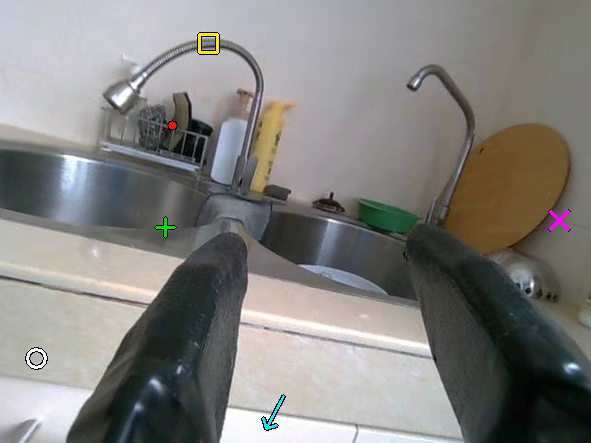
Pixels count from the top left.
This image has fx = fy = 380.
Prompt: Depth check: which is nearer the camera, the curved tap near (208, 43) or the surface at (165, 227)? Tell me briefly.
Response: It looks like the curved tap near (208, 43) is nearer.

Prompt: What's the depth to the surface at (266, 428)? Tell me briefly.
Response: 0.303m.

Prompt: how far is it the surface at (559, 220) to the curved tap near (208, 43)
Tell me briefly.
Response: It comes to 0.668m.

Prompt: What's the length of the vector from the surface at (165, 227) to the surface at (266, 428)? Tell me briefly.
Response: I'd say 0.504m.

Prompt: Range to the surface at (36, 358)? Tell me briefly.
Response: Maybe 0.264m.

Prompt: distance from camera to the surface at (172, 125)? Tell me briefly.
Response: Depth: 0.746m.

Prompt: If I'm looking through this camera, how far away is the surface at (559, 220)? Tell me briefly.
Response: Maybe 0.646m.

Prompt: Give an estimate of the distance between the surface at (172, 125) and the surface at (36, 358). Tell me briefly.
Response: They're about 0.562m apart.

